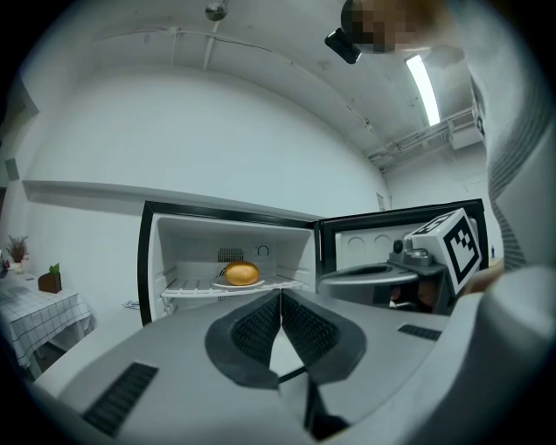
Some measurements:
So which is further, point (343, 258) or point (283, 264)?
point (283, 264)
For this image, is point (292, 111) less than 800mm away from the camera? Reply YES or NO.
NO
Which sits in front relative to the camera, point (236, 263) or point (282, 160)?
point (236, 263)
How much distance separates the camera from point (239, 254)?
approx. 458mm
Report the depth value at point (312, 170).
approx. 1314mm
